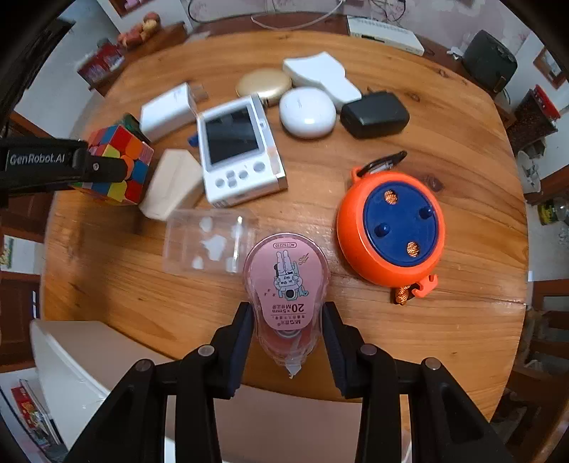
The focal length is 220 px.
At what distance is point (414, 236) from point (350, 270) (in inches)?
2.08

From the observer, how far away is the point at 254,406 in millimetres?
143

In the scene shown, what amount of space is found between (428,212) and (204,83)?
0.872 feet

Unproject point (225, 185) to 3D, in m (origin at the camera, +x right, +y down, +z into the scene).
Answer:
(-0.043, -0.046, 0.142)

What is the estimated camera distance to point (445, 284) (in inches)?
5.79

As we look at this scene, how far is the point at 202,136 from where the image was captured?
149 mm

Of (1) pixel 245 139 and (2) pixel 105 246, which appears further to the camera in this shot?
(2) pixel 105 246

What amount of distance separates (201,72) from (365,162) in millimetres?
233

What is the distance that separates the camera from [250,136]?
5.72 inches

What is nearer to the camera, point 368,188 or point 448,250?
point 368,188

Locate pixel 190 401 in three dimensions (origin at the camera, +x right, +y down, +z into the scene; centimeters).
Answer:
(-3.0, 4.6, 5.0)

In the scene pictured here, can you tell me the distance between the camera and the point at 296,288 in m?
0.11

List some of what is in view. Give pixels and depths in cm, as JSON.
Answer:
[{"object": "pink teardrop-shaped correction-tape dispenser", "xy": [286, 288], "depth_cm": 11.4}]

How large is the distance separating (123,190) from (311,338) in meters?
0.17

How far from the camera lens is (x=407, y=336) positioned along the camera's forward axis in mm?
145

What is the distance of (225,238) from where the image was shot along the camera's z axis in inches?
6.32

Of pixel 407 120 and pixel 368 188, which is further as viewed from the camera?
pixel 407 120

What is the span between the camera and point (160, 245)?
16.7cm
